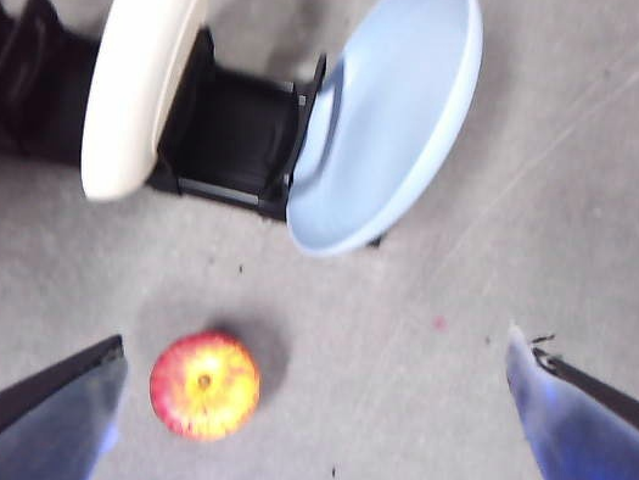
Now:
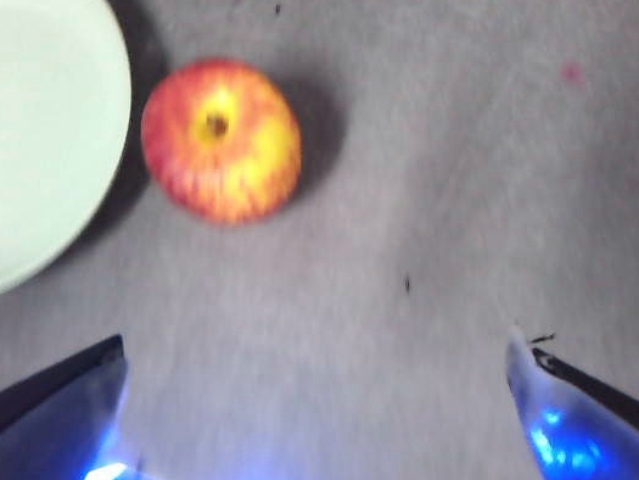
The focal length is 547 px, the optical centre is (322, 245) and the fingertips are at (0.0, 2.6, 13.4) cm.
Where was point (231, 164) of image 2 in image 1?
[215, 412]
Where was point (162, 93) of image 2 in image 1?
[166, 361]
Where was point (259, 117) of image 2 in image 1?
[235, 377]
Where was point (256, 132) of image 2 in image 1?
[232, 388]
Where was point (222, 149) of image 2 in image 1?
[208, 400]
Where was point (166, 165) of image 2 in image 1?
[169, 412]
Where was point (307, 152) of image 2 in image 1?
[262, 375]
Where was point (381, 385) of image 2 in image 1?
out of view
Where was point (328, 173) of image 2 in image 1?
[277, 390]
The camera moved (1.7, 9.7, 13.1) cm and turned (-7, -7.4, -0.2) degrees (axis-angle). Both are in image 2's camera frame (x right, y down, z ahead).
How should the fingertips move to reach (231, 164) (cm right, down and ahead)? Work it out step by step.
Match in image 1: (215, 412)
Lens distortion: small
With the camera's turn undone = (215, 412) rotated by (7, 7.4, 0.2) degrees = (289, 339)
Disparity in y = 339 - 164 = 175 px
Pixels from centre = 339 - 245 = 94 px
Depth = (focal length * move down - pixels from centre * move ahead) / disparity = (547 * 9.7 - 94 * 13.1) / 175 = (5305.9 - 1231.4) / 175 = 4074.5 / 175 = 23.3 cm
Right of the camera = (x - centre x) * depth / focal length = (231 - 322) * 23.3 / 547 = -3.9 cm
Down from the camera = (y - centre y) * depth / focal length = (164 - 245) * 23.3 / 547 = -3.5 cm
From the fingertips = (right, down, depth) - fingertips = (-3.9, -3.5, 23.3) - (0.0, 2.6, 13.4) = (-3.9, -6.1, 9.9) cm
Between the fingers? no
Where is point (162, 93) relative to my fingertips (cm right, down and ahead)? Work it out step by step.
Match in image 1: (166, 361)
Lens distortion: small
With the camera's turn undone = (166, 361) rotated by (7, 7.4, 0.2) degrees = (242, 290)
Disparity in y = 290 - 93 = 197 px
Pixels from centre = 290 - 245 = 45 px
Depth = (focal length * move down - pixels from centre * move ahead) / disparity = (547 * 9.7 - 45 * 13.1) / 197 = (5305.9 - 589.5) / 197 = 4716.4 / 197 = 23.9 cm
Right of the camera = (x - centre x) * depth / focal length = (162 - 322) * 23.9 / 547 = -7.0 cm
Down from the camera = (y - centre y) * depth / focal length = (93 - 245) * 23.9 / 547 = -6.6 cm
From the fingertips = (right, down, depth) - fingertips = (-7.0, -6.6, 23.9) - (0.0, 2.6, 13.4) = (-7.0, -9.2, 10.5) cm
Between the fingers? no
